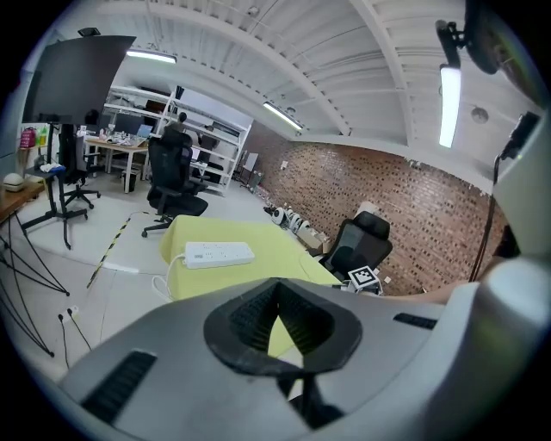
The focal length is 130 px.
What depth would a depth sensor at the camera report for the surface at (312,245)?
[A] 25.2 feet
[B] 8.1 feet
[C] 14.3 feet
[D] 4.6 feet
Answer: B
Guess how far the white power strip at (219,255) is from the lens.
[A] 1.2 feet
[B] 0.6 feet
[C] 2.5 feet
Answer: A
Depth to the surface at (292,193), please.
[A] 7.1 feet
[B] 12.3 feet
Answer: B
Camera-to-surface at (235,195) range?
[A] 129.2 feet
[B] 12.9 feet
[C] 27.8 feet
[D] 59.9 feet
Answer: B
